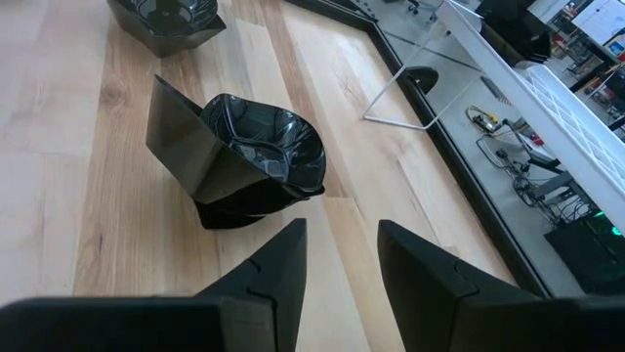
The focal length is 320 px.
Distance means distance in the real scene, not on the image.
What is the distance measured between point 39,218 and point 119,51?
170mm

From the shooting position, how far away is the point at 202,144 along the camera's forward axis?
151mm

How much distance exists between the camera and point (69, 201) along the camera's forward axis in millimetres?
189

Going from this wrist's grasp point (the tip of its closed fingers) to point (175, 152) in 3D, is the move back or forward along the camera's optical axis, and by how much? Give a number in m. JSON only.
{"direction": "forward", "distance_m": 0.055}

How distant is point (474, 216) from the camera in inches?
15.54

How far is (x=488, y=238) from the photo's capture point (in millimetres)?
381

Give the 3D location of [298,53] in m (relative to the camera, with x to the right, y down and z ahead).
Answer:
(-0.020, -0.169, 0.432)

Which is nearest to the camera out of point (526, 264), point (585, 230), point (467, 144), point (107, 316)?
point (107, 316)

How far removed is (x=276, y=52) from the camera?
407 millimetres

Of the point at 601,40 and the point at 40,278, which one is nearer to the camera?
the point at 40,278

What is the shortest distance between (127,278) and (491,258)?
1.185 feet

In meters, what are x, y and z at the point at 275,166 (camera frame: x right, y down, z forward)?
(-0.025, -0.007, 0.216)

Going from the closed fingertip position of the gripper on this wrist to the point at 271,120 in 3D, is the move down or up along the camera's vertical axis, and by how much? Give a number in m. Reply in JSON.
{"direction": "up", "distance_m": 0.061}

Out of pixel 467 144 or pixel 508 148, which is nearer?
pixel 467 144

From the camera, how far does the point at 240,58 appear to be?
361mm

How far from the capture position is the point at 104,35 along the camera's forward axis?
281 millimetres

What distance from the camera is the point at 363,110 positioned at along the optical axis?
16.66 inches

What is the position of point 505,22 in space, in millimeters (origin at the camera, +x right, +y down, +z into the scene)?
(183, -147, 299)

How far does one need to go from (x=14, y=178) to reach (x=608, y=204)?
0.36 metres

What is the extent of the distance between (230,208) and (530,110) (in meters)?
0.23

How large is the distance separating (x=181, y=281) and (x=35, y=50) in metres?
0.21

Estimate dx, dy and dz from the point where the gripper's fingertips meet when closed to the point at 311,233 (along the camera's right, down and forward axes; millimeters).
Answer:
(-12, 28, 152)

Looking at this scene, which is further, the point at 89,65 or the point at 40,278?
the point at 89,65

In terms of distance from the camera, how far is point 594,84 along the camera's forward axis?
291.2 cm

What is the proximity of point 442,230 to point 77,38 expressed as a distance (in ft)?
1.29

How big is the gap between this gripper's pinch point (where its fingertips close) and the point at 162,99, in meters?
0.12

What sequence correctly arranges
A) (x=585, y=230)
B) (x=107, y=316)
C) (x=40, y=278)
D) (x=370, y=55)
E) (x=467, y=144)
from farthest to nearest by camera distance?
1. (x=467, y=144)
2. (x=585, y=230)
3. (x=370, y=55)
4. (x=40, y=278)
5. (x=107, y=316)
